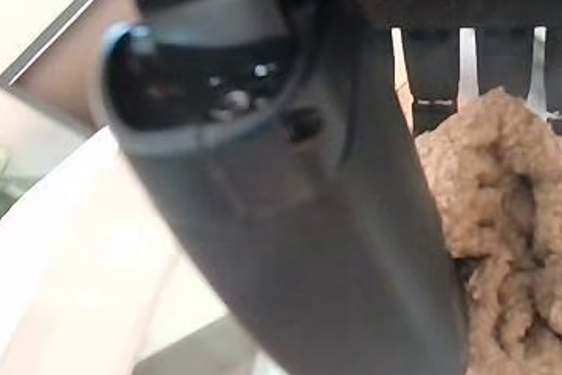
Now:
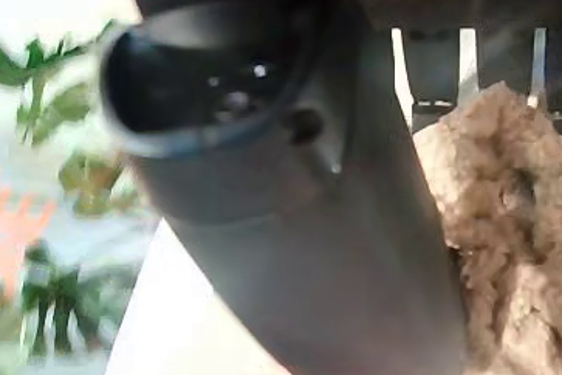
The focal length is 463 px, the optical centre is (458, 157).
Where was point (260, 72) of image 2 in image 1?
on the gripper
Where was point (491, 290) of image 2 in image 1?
moved
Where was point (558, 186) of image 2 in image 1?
moved
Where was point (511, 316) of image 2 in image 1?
moved
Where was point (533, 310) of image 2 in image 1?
moved
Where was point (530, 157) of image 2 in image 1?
moved
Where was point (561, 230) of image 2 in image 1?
moved
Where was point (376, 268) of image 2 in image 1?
on the gripper
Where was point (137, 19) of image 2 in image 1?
on the gripper
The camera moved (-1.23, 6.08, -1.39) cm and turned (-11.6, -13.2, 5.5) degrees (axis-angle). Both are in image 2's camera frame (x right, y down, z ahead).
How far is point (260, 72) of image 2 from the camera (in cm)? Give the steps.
Same point in image 1: it moves with the camera, so can't triangulate
Estimated depth ≈ 4.9 cm
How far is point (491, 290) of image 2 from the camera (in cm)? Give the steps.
Same point in image 1: it moved, so can't triangulate
Estimated depth ≈ 8.2 cm
